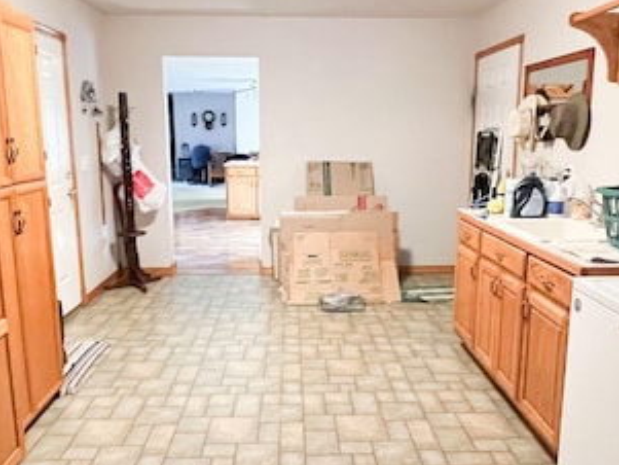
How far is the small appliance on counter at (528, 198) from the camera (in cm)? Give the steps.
Opposite edges: (532, 173), (532, 218)
True size ≈ 26.9 cm
Size in pixels = 218 − 173 = 45 px
Focal length ≈ 510 px
Distance from the camera = focal length × true size / size in pixels = 510 × 26.9 / 45 = 304.9 cm
